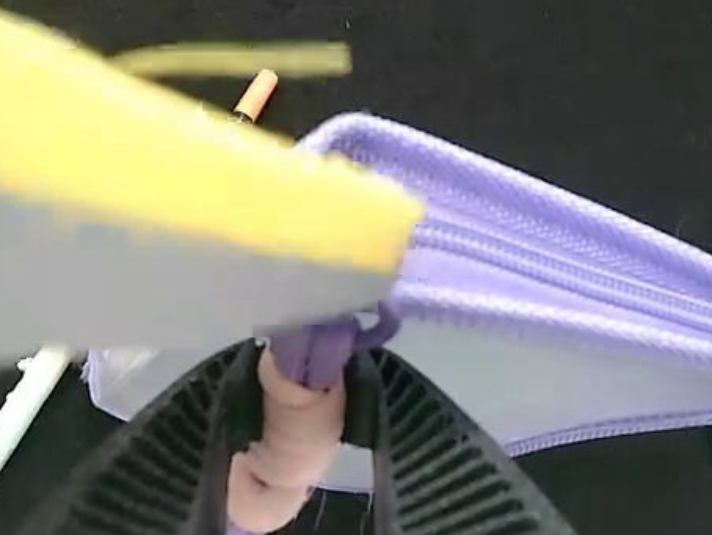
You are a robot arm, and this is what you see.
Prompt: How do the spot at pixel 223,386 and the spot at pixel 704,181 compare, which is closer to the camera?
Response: the spot at pixel 223,386

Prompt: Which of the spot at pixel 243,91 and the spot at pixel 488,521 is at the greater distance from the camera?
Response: the spot at pixel 243,91

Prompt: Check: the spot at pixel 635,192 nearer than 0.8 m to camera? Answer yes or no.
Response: yes

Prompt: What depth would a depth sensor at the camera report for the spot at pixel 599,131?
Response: approximately 0.343 m

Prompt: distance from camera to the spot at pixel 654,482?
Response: approximately 0.316 m

